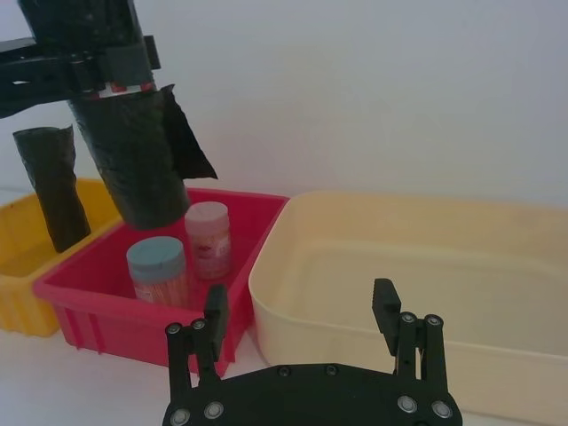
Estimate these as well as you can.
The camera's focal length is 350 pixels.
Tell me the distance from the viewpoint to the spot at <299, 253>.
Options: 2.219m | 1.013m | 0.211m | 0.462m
0.462m
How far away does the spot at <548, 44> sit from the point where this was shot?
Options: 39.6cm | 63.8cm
39.6cm
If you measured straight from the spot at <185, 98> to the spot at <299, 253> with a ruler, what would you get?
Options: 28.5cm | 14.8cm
28.5cm
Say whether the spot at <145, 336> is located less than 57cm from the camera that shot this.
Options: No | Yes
Yes
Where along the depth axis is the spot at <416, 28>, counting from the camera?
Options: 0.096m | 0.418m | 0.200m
0.418m
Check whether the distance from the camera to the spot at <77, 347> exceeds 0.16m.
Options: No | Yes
Yes
